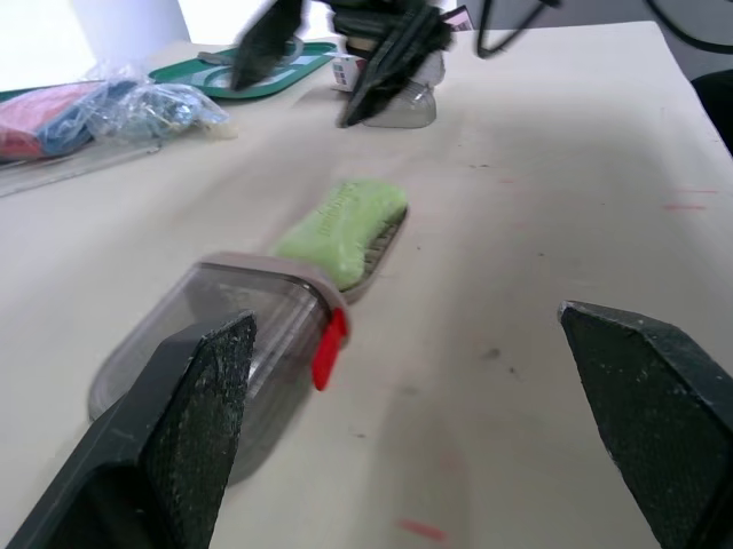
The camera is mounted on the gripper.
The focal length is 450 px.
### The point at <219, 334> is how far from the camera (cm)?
Somewhere near 8.1 cm.

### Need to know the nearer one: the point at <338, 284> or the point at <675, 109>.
Looks like the point at <338, 284>.

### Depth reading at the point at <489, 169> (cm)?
The camera is 30.8 cm from the point at <489, 169>.

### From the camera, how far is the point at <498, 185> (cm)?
It's about 28.8 cm away.

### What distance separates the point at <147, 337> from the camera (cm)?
I'd estimate 16.6 cm.

